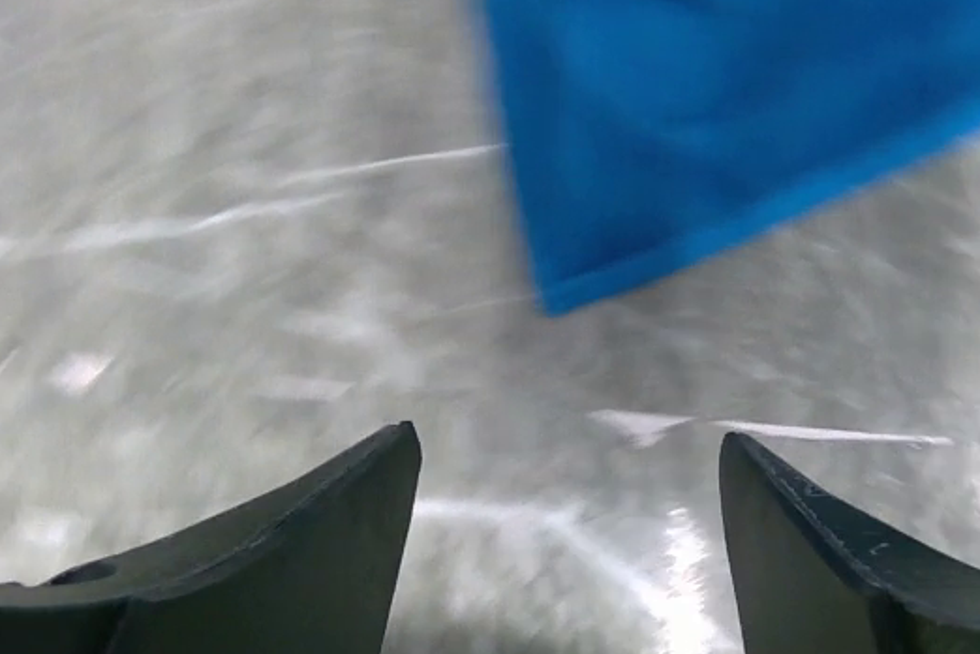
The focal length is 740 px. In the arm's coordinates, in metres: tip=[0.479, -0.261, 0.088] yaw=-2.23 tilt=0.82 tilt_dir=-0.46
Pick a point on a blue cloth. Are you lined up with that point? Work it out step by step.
Blue cloth: pixel (714, 68)
Spot straight below the gripper: (629, 405)
Offset right in the image ≈ 0.023 m
Offset up in the image ≈ 0.095 m
Image right, in the arm's axes = (cos(yaw), sin(yaw)) = (cos(-2.23), sin(-2.23)) = (-0.612, -0.790)
Image up, in the arm's axes = (-sin(yaw), cos(yaw)) = (0.790, -0.612)
Move = offset right · image right + offset up · image up = 0.023 · (-0.612, -0.790) + 0.095 · (0.790, -0.612) = (0.061, -0.076) m
New position = tip + move = (0.479, -0.261) + (0.061, -0.076) = (0.540, -0.337) m
Length of the move = √(0.061² + (-0.076)²) = 0.097 m
Lined up (within 0.02 m)? 0.097 ≥ 0.02, so no
